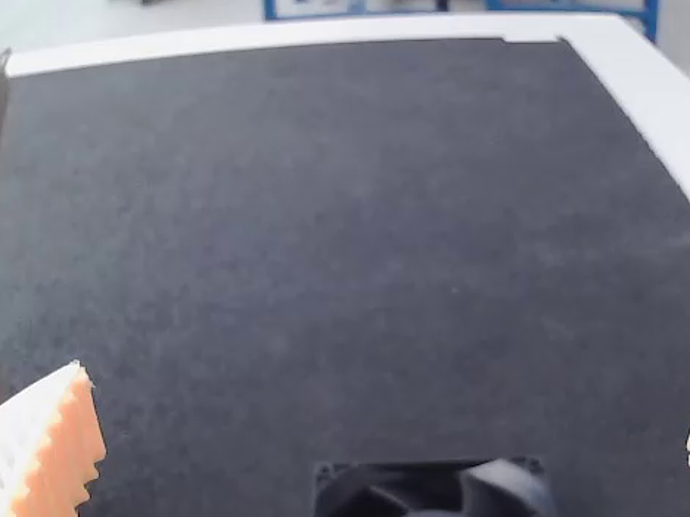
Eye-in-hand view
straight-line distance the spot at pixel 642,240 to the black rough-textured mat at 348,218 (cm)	20
